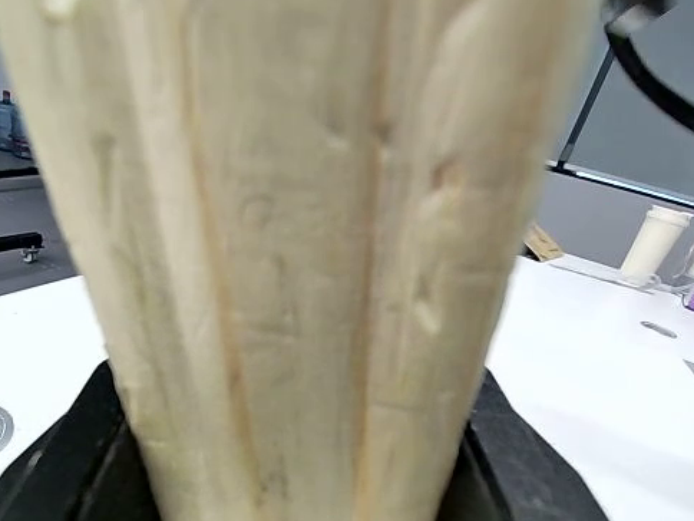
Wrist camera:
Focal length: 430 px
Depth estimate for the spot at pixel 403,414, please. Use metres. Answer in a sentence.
The spot at pixel 403,414 is at a depth of 0.053m.
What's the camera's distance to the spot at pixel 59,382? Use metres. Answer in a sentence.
The spot at pixel 59,382 is at a depth of 0.289m.
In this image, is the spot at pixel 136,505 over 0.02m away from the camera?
yes
